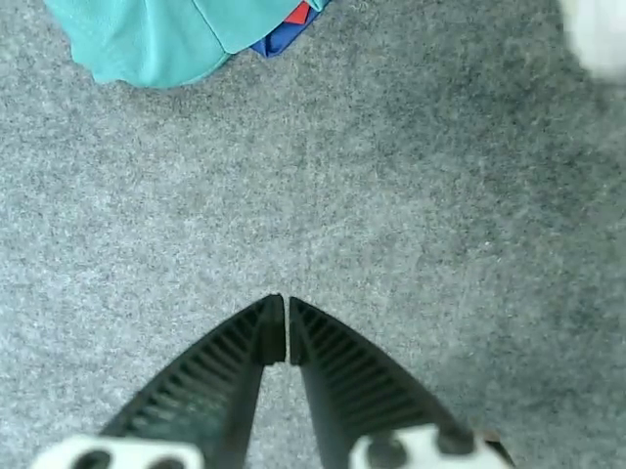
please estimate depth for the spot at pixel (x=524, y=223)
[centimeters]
22.0cm
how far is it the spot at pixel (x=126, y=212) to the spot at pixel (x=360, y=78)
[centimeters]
13.1cm
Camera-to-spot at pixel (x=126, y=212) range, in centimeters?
22.5cm
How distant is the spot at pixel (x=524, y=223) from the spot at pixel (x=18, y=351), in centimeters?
28.2cm
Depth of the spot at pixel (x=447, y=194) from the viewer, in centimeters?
21.7cm
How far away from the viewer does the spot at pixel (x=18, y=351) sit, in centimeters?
25.4cm
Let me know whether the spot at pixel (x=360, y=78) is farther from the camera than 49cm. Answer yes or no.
no
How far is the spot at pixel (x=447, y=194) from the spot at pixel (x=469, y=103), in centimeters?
4.3cm
